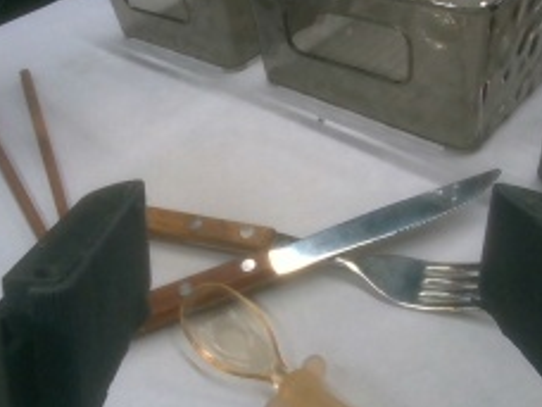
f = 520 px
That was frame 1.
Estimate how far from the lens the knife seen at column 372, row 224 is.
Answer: 221mm.
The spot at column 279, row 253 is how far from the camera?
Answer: 218mm.
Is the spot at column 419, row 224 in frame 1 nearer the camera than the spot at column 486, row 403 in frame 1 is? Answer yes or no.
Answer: No.
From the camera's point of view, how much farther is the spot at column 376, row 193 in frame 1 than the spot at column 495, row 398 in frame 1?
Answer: 77mm.
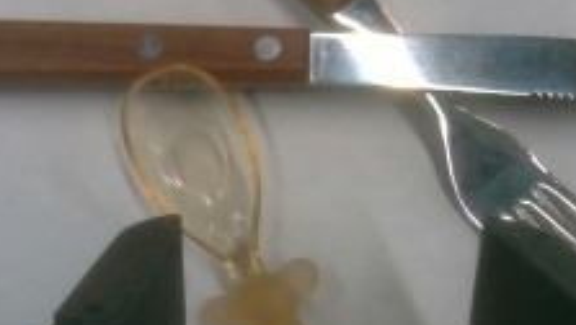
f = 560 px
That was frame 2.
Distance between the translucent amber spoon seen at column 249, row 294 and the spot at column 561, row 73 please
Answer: 91mm.
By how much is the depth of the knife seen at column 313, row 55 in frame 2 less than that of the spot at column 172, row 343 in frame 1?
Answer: 73mm.
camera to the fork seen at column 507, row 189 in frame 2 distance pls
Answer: 138mm.
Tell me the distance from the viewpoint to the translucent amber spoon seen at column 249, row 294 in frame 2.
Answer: 119mm.
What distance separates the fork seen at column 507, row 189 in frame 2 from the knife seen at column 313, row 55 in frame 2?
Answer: 57mm.
